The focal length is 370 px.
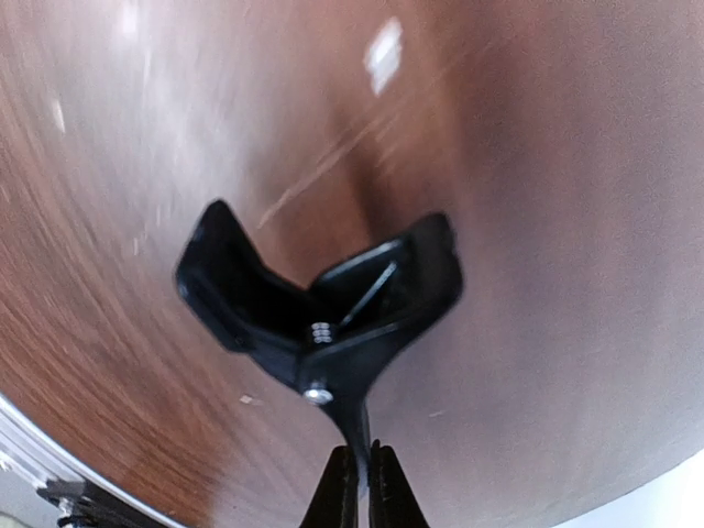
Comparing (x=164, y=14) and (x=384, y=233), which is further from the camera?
(x=384, y=233)

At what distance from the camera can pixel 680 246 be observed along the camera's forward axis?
0.085m

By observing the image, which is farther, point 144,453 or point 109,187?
point 144,453

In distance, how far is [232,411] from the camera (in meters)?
0.105

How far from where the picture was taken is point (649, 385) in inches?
4.97

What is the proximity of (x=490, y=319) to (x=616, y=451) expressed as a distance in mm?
168

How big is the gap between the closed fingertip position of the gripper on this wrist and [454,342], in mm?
41

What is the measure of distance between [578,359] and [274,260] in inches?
3.95

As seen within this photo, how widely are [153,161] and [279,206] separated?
2.7cm

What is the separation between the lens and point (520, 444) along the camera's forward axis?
134 mm

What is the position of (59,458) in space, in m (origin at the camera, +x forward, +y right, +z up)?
(0.127, -0.149, -0.098)

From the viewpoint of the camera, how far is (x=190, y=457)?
0.121 metres

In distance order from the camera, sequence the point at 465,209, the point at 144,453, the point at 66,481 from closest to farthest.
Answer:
the point at 465,209 → the point at 144,453 → the point at 66,481

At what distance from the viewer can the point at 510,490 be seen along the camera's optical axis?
0.165 meters

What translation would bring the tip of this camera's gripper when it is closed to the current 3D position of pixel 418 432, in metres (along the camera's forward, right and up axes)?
(0.026, 0.019, -0.004)

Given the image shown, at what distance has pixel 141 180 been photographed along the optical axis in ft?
0.214

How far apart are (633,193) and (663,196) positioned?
0.013 meters

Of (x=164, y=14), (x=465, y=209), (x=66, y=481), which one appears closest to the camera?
(x=164, y=14)

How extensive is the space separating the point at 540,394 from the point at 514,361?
2.7cm

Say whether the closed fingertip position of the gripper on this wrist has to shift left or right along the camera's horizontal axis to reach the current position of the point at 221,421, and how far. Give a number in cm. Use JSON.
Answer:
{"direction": "left", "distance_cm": 4.6}

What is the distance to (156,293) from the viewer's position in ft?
0.261

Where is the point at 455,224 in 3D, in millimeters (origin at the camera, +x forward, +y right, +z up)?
(76, 21, 8)

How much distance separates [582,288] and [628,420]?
0.117 metres

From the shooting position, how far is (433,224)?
0.240ft

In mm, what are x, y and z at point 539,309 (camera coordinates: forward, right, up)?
(91, 49, -13)

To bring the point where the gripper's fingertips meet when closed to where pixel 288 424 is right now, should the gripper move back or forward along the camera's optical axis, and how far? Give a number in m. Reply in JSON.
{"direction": "forward", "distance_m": 0.018}

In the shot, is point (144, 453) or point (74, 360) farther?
point (144, 453)
